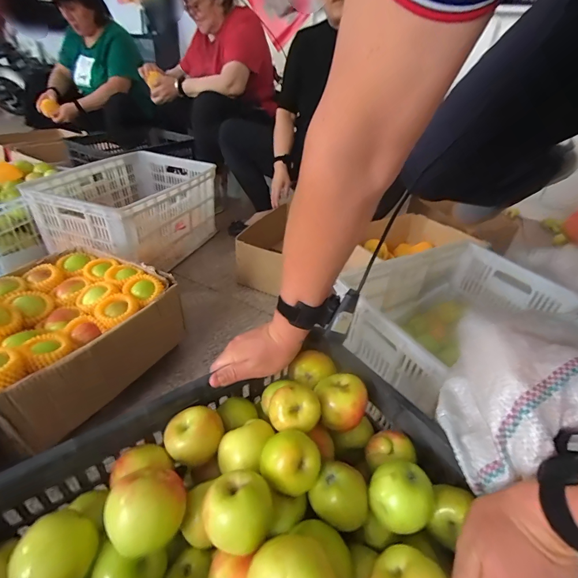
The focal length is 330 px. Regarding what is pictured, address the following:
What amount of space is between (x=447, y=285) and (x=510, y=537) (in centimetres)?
68.8

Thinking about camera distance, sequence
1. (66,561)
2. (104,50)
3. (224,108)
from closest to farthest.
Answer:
(66,561) < (224,108) < (104,50)

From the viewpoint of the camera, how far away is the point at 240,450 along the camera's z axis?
14.27 inches

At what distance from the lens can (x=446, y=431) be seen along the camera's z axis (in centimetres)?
38.2

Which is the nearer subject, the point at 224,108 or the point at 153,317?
the point at 153,317

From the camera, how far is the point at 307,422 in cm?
37.2

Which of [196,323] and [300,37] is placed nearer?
[196,323]

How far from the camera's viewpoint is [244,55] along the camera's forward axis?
1315 millimetres

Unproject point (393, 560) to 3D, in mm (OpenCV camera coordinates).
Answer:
(94, 244, 298)

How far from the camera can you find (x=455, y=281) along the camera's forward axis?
0.877 metres

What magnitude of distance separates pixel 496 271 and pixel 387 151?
70.5cm

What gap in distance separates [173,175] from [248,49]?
58.6 cm

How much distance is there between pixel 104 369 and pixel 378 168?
578mm

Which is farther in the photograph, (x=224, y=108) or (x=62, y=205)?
(x=224, y=108)

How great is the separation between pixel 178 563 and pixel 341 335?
0.292 m

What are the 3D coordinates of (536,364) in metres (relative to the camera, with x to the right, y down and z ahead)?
(0.259, 0.079, 0.347)

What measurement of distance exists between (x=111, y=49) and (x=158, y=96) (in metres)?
0.691

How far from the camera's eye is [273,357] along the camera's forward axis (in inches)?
16.54

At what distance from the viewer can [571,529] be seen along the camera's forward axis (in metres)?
0.261

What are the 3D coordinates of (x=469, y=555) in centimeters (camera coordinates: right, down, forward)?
(15.1, 22.3, 27.7)

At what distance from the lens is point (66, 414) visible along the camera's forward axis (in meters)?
0.563

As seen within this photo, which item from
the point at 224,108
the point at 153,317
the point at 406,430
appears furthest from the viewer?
the point at 224,108

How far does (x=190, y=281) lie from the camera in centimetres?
106.9
